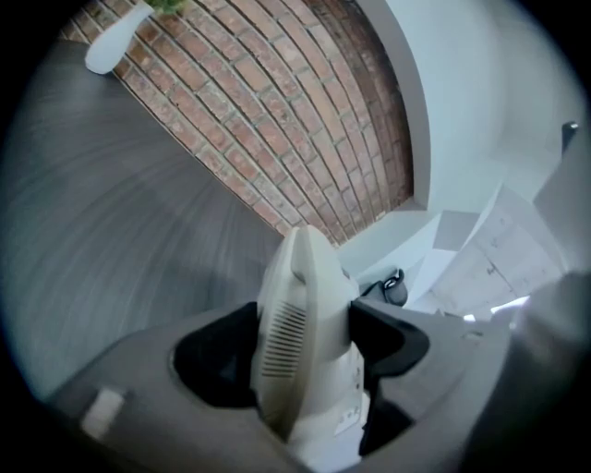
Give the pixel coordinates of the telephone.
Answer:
(300, 277)

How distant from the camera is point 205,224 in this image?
247 millimetres

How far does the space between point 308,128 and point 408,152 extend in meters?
0.500

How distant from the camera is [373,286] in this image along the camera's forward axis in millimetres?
629

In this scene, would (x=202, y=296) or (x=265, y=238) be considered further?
(x=265, y=238)

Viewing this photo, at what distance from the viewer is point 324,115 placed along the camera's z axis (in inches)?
13.88

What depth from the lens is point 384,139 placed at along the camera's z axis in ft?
1.436

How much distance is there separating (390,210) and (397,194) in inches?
3.92

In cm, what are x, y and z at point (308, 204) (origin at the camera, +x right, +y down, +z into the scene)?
(3.8, -12.4, 54.9)

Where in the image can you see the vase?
(112,45)

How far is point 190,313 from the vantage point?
0.439 feet

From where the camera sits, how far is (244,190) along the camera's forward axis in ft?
1.449

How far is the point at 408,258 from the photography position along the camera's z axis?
71.5cm

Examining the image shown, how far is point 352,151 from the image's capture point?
17.75 inches

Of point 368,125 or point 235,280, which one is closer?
point 235,280

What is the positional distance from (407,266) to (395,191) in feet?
1.730

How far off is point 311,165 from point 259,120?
0.719ft

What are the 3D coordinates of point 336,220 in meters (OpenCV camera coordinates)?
(0.175, -0.071, 0.641)
